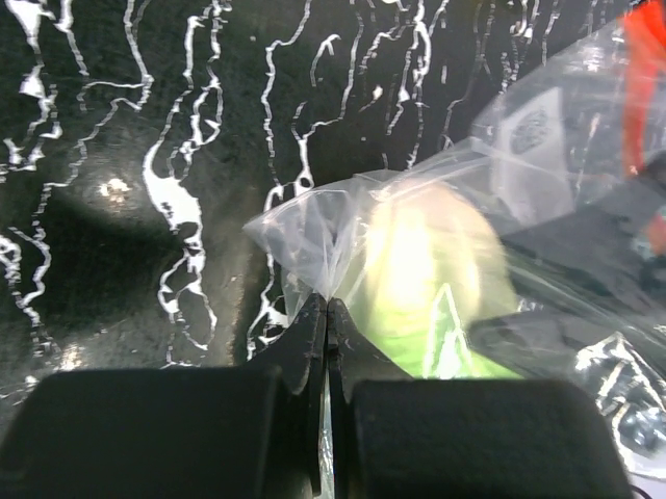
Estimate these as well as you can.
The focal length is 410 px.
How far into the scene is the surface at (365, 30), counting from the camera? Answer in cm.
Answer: 20.2
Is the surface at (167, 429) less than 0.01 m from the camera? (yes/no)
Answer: no
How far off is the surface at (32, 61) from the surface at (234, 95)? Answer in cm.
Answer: 6.7
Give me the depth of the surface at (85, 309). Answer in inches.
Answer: 5.8
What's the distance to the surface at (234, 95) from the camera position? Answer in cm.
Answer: 16.6
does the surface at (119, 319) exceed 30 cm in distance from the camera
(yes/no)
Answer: no
